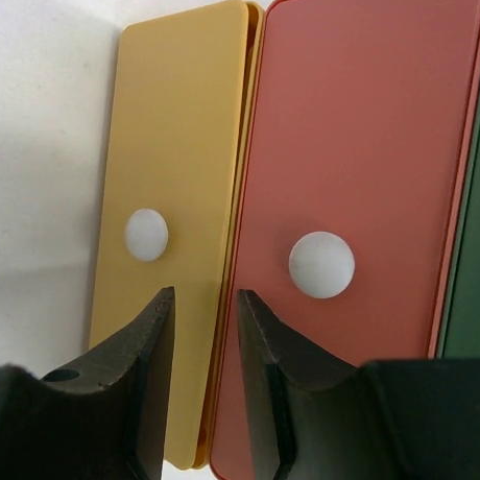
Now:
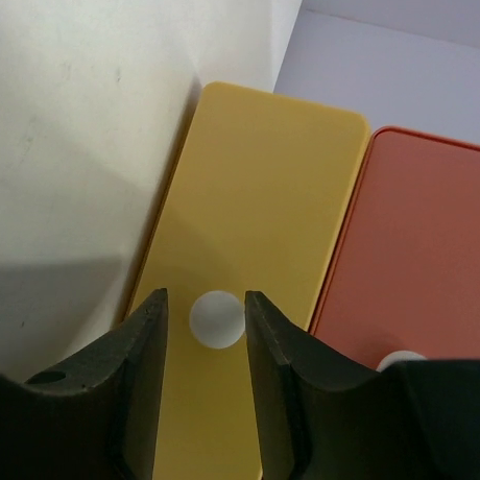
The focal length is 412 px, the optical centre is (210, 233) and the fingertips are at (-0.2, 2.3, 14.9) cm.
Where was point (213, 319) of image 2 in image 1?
[142, 235]
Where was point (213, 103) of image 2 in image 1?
[130, 46]
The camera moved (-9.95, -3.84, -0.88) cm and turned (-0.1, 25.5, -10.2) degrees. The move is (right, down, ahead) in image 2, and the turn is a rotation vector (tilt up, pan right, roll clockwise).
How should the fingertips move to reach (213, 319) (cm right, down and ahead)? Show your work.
Same point in image 1: (142, 235)
Lens distortion: small
With the camera's turn undone = (142, 235) rotated by (0.1, -25.5, 10.2) degrees = (-75, 201)
Disparity in x = -75 - 213 = -288 px
Pixels from centre = -75 - 210 = -285 px
Depth = (focal length * move right - pixels from centre * move ahead) / disparity = (412 * (-9.95) - (-285) * (-0.88)) / (-288) = (-4099.4 - 250.8) / (-288) = -4350.2 / (-288) = 15.1 cm
Right of the camera = (x - centre x) * depth / focal length = (213 - 210) * 15.1 / 412 = 0.1 cm
Down from the camera = (y - centre y) * depth / focal length = (319 - 233) * 15.1 / 412 = 3.2 cm
Offset = (right, down, depth) - fingertips = (0.1, 3.2, 15.1) - (-0.2, 2.3, 14.9) = (0.3, 0.9, 0.2) cm
Between the fingers? yes
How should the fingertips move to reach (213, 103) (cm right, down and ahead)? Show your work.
Same point in image 1: (130, 46)
Lens distortion: small
With the camera's turn undone = (130, 46) rotated by (0.1, -25.5, 10.2) degrees = (-47, -23)
Disparity in x = -47 - 213 = -260 px
Pixels from centre = -47 - 210 = -257 px
Depth = (focal length * move right - pixels from centre * move ahead) / disparity = (412 * (-9.95) - (-257) * (-0.88)) / (-260) = (-4099.4 - 226.16) / (-260) = -4325.56 / (-260) = 16.6 cm
Right of the camera = (x - centre x) * depth / focal length = (213 - 210) * 16.6 / 412 = 0.1 cm
Down from the camera = (y - centre y) * depth / focal length = (103 - 233) * 16.6 / 412 = -5.2 cm
Offset = (right, down, depth) - fingertips = (0.1, -5.2, 16.6) - (-0.2, 2.3, 14.9) = (0.3, -7.5, 1.7) cm
Between the fingers? no
